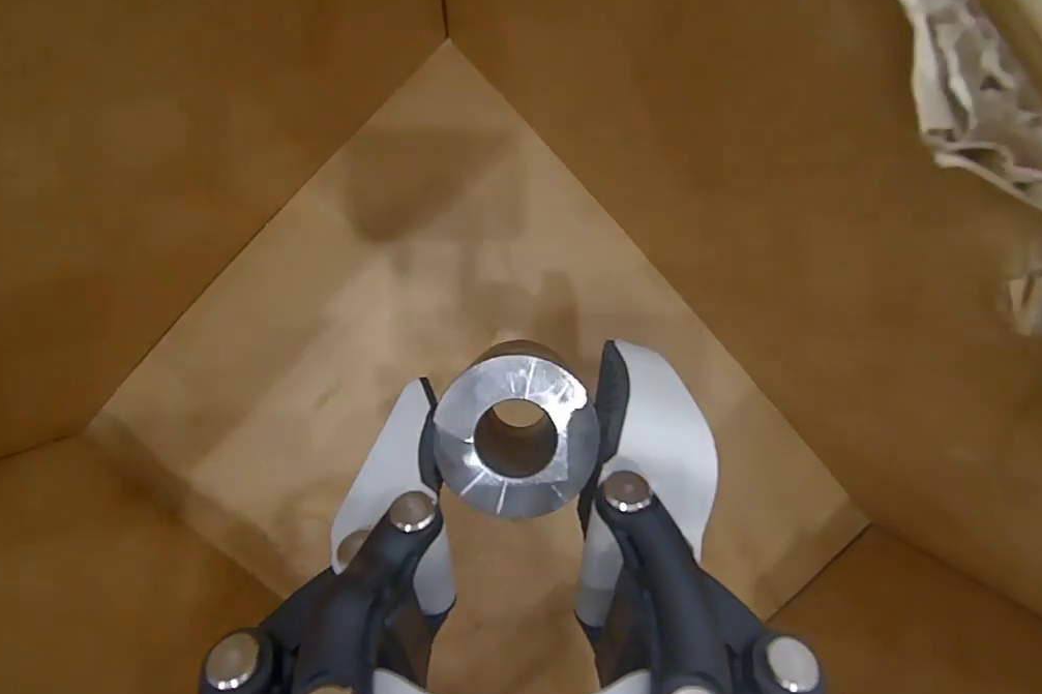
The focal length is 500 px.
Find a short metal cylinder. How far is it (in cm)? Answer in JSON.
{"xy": [562, 465], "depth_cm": 11.0}
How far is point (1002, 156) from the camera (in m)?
0.065
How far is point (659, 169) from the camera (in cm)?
14.7
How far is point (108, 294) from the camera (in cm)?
14.4
